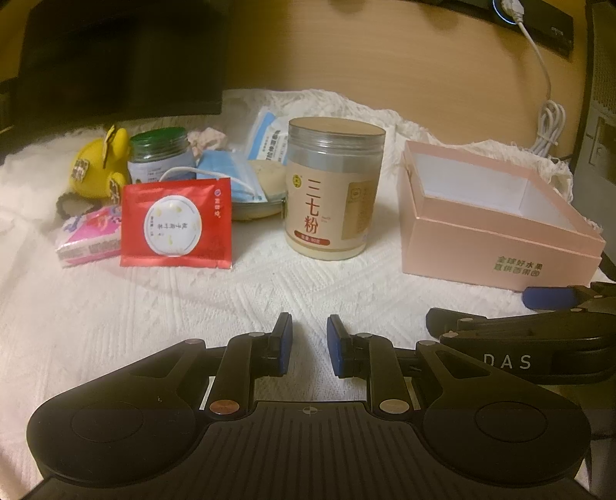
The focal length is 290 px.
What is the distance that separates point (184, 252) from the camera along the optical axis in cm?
24.8

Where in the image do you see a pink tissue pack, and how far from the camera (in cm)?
[91,239], 22.4 cm

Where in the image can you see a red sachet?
(177, 223)

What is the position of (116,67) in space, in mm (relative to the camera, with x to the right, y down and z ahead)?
(-363, -352, 366)

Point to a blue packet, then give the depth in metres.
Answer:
(270, 139), 0.409 metres

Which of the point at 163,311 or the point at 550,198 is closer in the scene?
the point at 163,311

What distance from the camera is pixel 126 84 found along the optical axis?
38.4 cm

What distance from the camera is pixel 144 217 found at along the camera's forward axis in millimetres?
233

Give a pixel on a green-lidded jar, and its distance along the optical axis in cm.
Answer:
(160, 154), 27.9 cm

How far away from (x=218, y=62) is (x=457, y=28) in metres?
0.401

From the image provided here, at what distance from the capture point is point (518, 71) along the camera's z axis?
1.063 feet

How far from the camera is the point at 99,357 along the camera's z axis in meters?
0.169

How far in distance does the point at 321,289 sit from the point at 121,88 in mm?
519

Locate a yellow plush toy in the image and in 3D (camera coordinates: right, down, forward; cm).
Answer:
(96, 162), at (-26.5, -11.3, 27.6)

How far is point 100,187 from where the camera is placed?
0.288 m

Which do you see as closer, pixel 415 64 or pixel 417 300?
pixel 417 300

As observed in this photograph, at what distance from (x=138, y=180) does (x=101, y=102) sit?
0.345 meters

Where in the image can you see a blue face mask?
(227, 169)

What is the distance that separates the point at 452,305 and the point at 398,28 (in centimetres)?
44.8

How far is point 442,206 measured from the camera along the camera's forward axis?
22.3cm

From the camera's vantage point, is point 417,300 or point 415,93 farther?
point 415,93

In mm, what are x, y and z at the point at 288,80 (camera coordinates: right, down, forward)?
(-36, -320, 464)

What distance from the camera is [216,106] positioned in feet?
1.251
